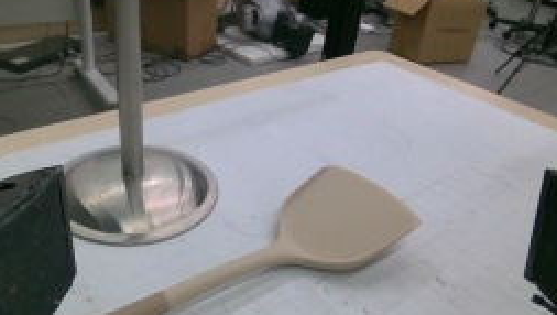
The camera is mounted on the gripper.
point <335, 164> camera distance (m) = 0.504
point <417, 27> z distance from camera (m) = 2.815
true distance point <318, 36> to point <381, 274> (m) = 2.778
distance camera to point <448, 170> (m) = 0.520
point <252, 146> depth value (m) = 0.513
